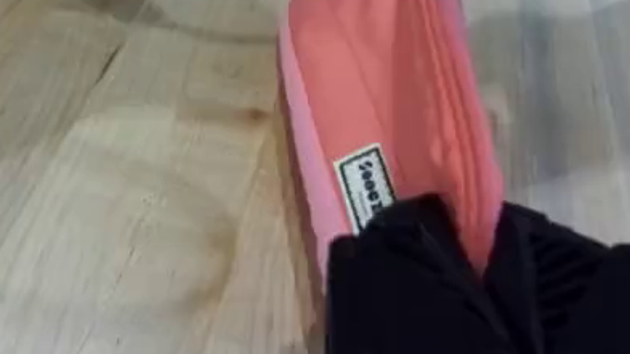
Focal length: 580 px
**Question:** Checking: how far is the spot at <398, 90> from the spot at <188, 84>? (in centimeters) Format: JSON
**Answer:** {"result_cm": 13.5}

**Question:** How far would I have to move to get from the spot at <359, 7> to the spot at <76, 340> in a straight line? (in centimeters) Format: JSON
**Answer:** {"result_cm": 17.2}

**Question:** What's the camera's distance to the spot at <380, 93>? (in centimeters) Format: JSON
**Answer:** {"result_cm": 22.5}

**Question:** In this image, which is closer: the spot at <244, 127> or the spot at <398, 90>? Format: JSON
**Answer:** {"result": "spot at <398, 90>"}

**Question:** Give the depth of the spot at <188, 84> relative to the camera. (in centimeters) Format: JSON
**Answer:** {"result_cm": 30.9}

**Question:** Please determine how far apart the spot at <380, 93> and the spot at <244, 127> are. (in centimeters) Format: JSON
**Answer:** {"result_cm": 9.5}

